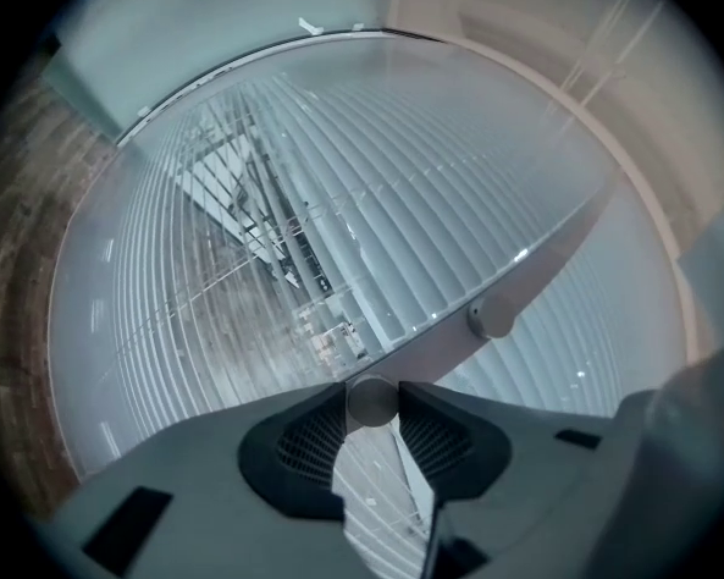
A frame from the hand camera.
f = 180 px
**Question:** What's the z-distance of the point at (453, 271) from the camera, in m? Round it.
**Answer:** 0.16

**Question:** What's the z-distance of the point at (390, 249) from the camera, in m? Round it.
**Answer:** 0.17

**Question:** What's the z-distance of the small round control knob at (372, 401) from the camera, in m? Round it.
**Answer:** 0.10

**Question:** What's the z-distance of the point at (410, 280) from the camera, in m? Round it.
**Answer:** 0.16

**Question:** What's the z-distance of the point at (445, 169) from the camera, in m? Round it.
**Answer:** 0.20

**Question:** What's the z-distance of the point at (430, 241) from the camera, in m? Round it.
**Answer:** 0.17

